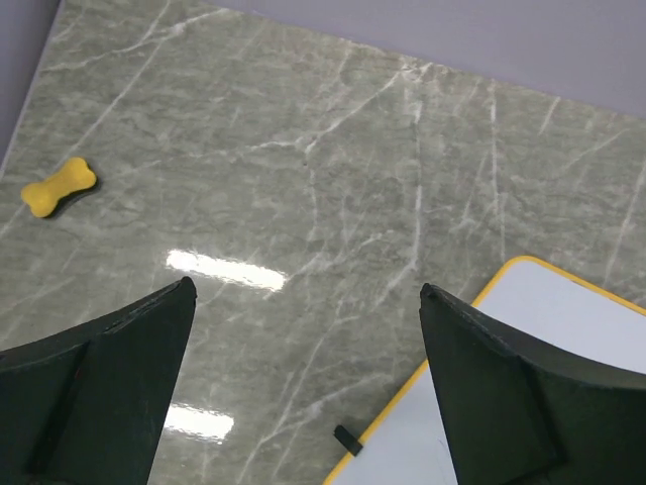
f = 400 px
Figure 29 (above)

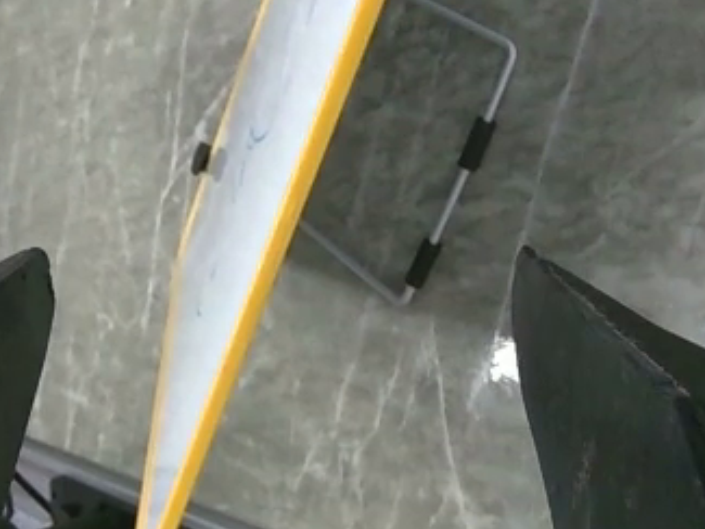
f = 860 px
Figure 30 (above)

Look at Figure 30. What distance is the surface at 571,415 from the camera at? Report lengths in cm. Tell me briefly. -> It's 11.9 cm away.
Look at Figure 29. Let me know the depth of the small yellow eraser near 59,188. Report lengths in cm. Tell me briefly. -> Somewhere near 41.5 cm.
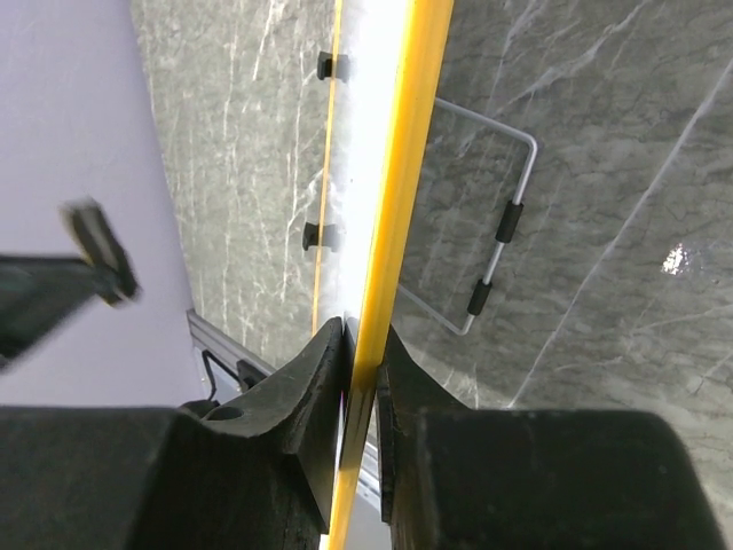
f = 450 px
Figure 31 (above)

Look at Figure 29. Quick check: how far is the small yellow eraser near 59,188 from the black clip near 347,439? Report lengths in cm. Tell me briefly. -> About 40.0 cm.
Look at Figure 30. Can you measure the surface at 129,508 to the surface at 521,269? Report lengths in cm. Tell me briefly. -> Around 61.1 cm, point to point.
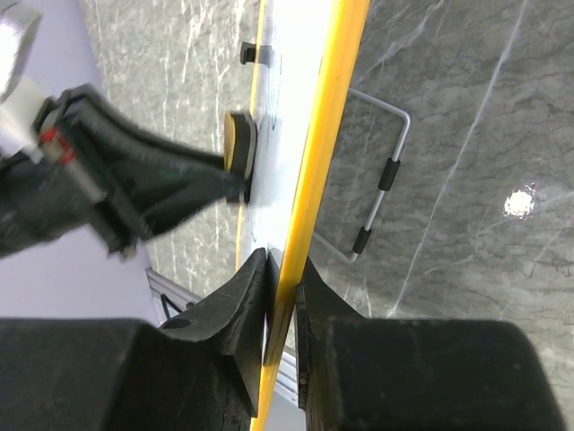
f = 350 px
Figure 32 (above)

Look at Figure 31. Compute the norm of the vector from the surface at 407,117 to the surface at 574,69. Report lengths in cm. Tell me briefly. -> It comes to 20.3 cm.
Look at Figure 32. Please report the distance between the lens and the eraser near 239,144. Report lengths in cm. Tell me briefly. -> Its depth is about 24.4 cm.
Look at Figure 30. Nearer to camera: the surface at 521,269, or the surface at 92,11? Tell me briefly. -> I'd say the surface at 521,269.
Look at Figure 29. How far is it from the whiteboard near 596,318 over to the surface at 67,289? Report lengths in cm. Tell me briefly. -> approx 54.6 cm
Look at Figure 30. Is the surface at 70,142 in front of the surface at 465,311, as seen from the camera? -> No
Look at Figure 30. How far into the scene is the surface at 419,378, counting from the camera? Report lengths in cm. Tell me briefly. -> Estimated at 47.3 cm.
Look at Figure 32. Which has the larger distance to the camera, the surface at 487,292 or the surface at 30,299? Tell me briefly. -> the surface at 30,299
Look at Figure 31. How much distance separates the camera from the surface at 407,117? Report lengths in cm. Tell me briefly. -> 7.7 cm, roughly.
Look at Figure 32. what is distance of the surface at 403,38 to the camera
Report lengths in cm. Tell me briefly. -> The depth is 25.1 cm.
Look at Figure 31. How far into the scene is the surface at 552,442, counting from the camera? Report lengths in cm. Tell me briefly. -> Its depth is about 3.3 cm.
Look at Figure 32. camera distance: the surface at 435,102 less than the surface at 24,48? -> No
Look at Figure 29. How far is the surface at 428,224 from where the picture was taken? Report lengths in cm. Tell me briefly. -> 47.2 cm from the camera.
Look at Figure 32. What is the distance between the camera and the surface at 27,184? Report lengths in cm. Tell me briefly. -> It's about 20.3 cm away.
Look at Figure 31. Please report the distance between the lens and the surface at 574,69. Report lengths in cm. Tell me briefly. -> Maybe 23.5 cm.
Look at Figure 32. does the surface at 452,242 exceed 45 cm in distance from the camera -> No
